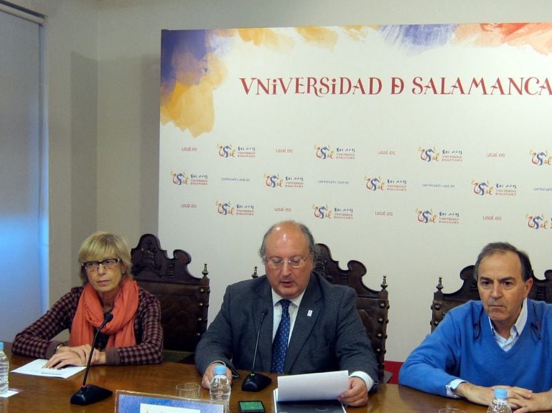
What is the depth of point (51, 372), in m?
2.258
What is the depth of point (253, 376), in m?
2.096
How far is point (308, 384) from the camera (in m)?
1.920
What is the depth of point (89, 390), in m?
1.947
